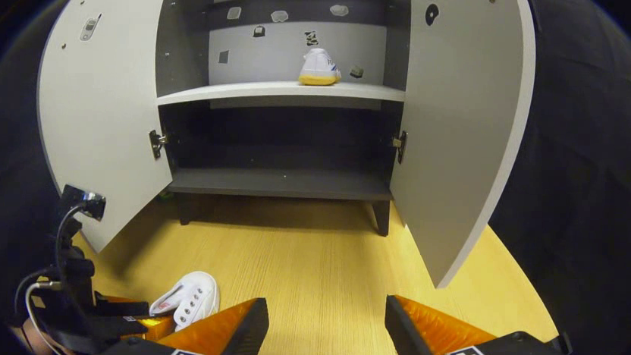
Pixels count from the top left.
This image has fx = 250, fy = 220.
> Which of these two is further from the camera: the point at column 312, row 251, the shoe cabinet at column 280, row 93?
The point at column 312, row 251, by depth.
> For this photo, is the point at column 478, row 244 or the point at column 431, row 67 closer to the camera?
Pretty sure it's the point at column 431, row 67.
> Looking at this photo, what's the depth of the point at column 492, row 279?
I'd say 35.7 cm.
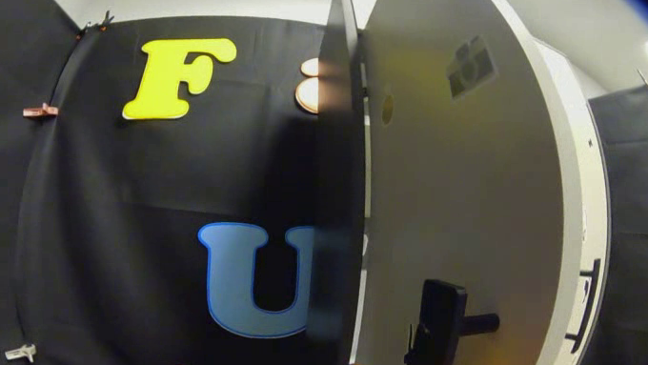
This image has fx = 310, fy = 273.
> Which of these two is further from the camera: the point at column 25, row 185, the point at column 213, row 31?
The point at column 213, row 31, by depth.
> For this photo, is the point at column 375, row 172 or the point at column 71, row 172 closer to the camera?
Pretty sure it's the point at column 375, row 172.
> Looking at this photo, what's the depth of the point at column 139, row 10?
I'd say 75.0 cm.
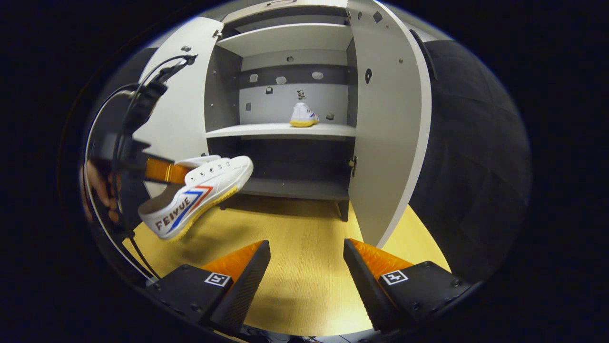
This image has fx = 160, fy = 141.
> Which of these two is further from the camera: the point at column 307, row 282, the point at column 214, row 99?
The point at column 214, row 99, by depth.
> For this photo, is the point at column 281, row 158 or the shoe cabinet at column 290, row 131 closer to the camera?
Pretty sure it's the shoe cabinet at column 290, row 131.
> Looking at this photo, what's the depth of the point at column 353, row 104?
I'd say 46.4 cm.
